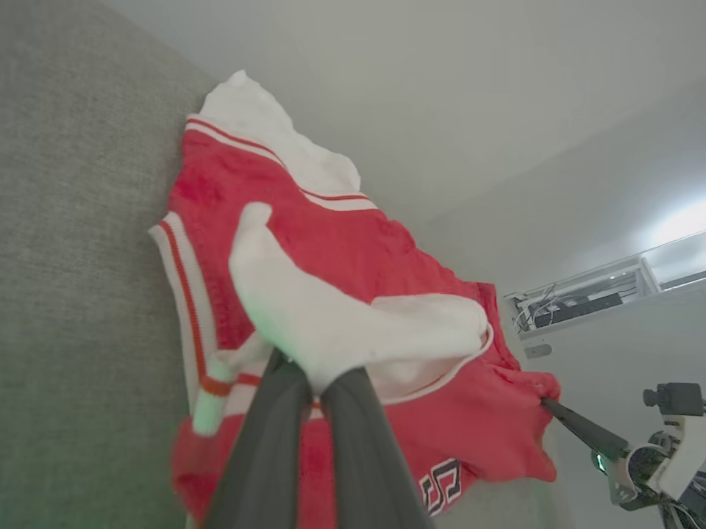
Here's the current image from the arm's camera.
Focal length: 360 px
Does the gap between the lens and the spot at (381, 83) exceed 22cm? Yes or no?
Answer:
Yes
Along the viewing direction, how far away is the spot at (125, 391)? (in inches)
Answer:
4.4in
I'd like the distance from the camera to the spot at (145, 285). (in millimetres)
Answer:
133mm
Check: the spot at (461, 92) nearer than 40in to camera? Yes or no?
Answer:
Yes
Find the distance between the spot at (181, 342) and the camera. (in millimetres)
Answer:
135mm
